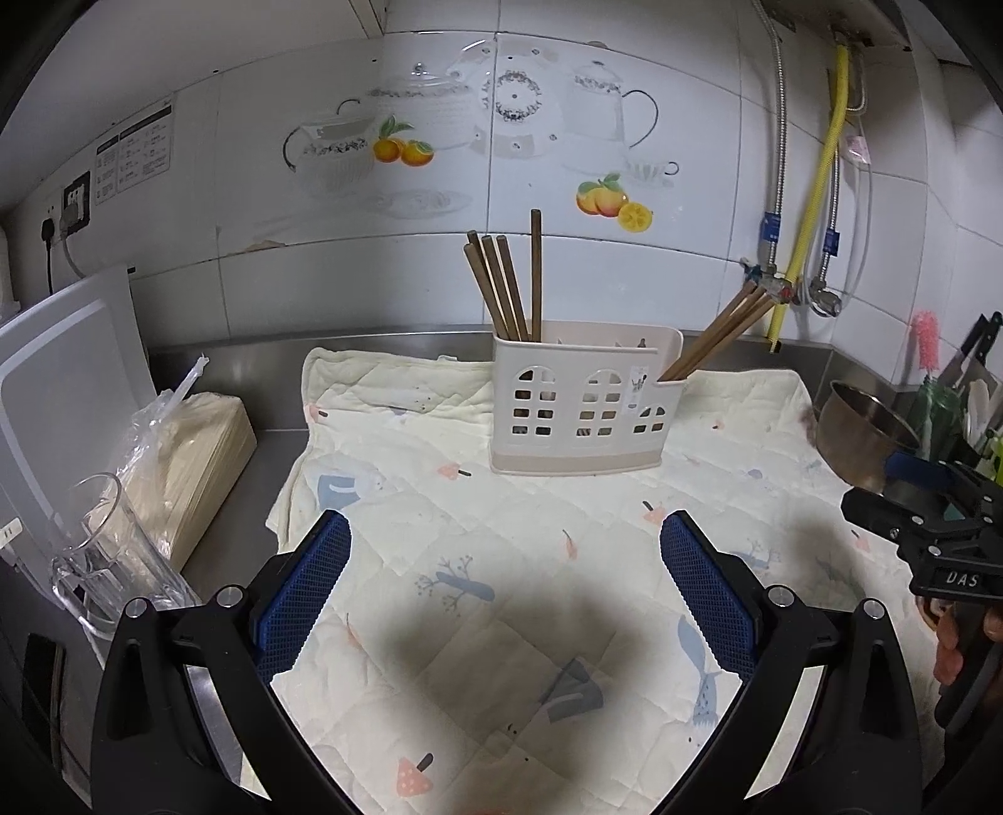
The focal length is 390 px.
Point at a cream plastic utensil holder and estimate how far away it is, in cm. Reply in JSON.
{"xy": [583, 403], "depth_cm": 34.8}
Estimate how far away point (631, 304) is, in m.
0.460
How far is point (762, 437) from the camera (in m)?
0.459
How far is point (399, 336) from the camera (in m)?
0.409
